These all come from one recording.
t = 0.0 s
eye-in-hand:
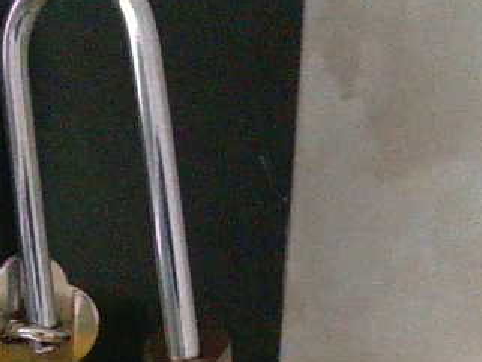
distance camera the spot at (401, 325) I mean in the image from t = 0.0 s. about 10 centimetres
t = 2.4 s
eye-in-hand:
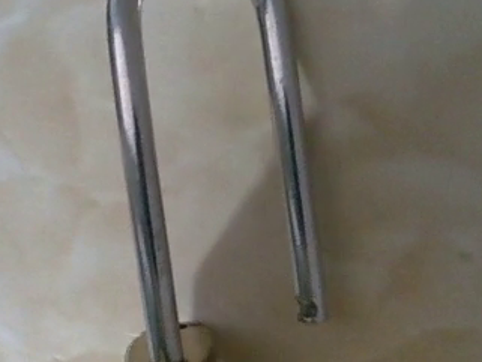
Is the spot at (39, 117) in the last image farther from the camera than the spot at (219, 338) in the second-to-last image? yes
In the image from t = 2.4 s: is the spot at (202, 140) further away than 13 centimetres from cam no
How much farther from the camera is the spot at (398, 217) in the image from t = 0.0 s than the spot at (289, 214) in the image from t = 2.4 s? 2 centimetres
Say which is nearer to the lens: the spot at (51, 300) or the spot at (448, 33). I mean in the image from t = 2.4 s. the spot at (448, 33)
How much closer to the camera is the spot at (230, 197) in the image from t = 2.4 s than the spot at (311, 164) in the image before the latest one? 3 centimetres
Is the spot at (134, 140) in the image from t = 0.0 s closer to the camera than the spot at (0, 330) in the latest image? yes
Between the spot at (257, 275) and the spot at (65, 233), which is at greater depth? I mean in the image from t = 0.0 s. the spot at (257, 275)
